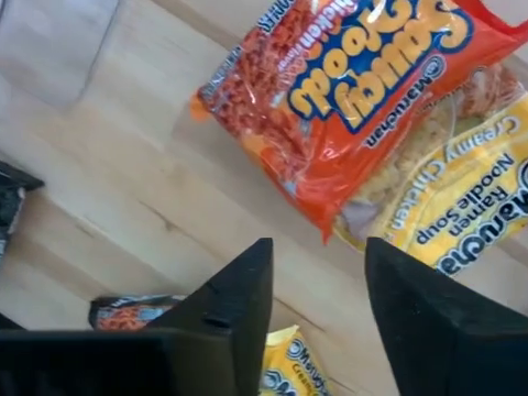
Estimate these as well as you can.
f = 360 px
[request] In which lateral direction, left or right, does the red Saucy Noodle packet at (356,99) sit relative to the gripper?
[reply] Right!
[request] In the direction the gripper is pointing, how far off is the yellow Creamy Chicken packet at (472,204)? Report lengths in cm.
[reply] Approximately 9.1 centimeters.
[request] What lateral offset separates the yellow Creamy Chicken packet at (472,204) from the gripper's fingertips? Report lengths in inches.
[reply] 3.5 inches to the right.
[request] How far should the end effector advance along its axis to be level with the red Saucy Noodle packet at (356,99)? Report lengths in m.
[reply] Estimated 0.085 meters.
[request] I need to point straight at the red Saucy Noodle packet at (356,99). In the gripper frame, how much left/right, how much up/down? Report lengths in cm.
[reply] It's 2.0 centimeters to the right and 3.9 centimeters up in the gripper's frame.
